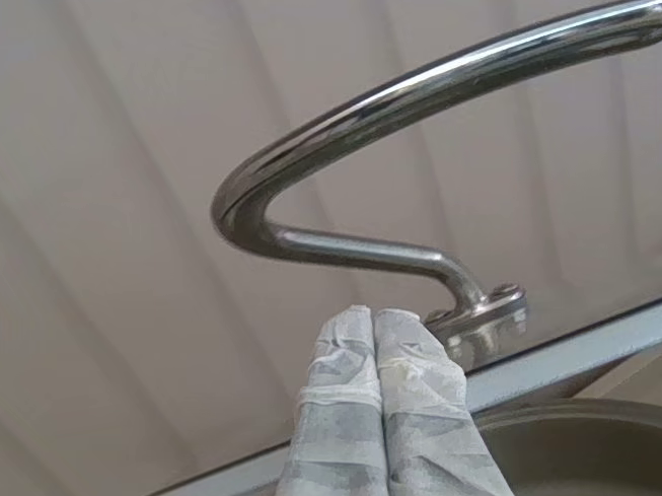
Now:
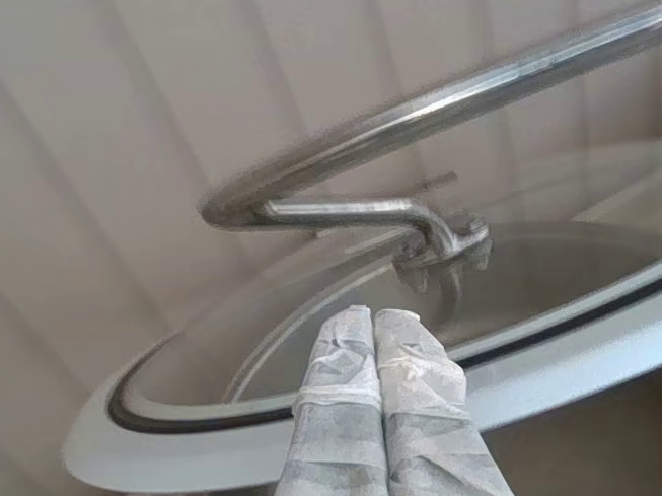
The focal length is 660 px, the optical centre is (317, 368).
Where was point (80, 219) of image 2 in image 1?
[122, 374]
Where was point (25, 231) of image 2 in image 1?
[67, 390]
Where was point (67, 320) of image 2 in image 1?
[106, 469]
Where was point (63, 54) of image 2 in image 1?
[111, 224]
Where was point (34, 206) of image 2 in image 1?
[77, 366]
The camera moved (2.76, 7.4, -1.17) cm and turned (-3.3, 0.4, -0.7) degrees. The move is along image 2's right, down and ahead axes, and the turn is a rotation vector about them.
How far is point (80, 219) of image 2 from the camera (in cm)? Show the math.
In image 1: (122, 374)
Lens distortion: small
With the camera's turn undone = (122, 374) rotated by (3.3, -0.4, 0.7) degrees = (117, 334)
Disparity in y = 334 - 219 = 115 px
Pixels from centre = 334 - 368 = -34 px
Depth = (focal length × move down - pixels from centre × move ahead) / disparity = (660 × 7.4 - (-34) × (-1.17)) / 115 = (4884 - 39.78) / 115 = 4844.22 / 115 = 42.1 cm
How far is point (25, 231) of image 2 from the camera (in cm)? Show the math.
In image 1: (67, 390)
Lens distortion: small
With the camera's turn undone = (67, 390) rotated by (3.3, -0.4, 0.7) degrees = (62, 349)
Disparity in y = 349 - 231 = 118 px
Pixels from centre = 349 - 368 = -19 px
Depth = (focal length × move down - pixels from centre × move ahead) / disparity = (660 × 7.4 - (-19) × (-1.17)) / 118 = (4884 - 22.23) / 118 = 4861.77 / 118 = 41.2 cm
